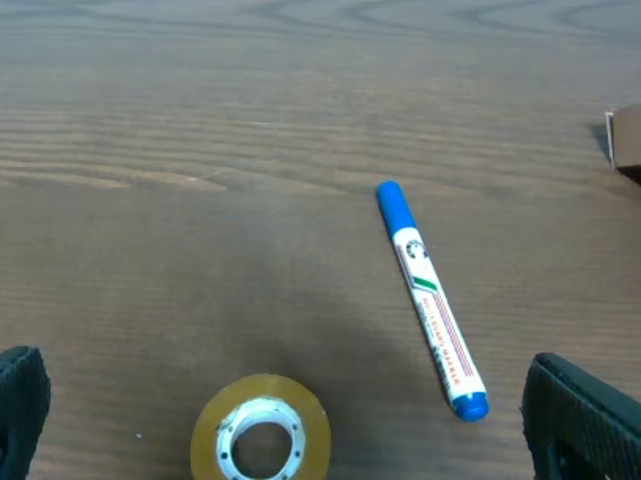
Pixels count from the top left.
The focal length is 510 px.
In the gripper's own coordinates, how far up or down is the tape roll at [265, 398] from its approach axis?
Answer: Down by 9.9 cm
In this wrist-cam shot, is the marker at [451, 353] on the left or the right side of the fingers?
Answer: Right
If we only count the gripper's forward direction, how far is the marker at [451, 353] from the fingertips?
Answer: 10.8 cm
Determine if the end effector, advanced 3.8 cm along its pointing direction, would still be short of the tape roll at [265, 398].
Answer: Yes
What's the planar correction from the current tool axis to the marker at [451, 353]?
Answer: Right by 7.8 cm / down by 9.4 cm
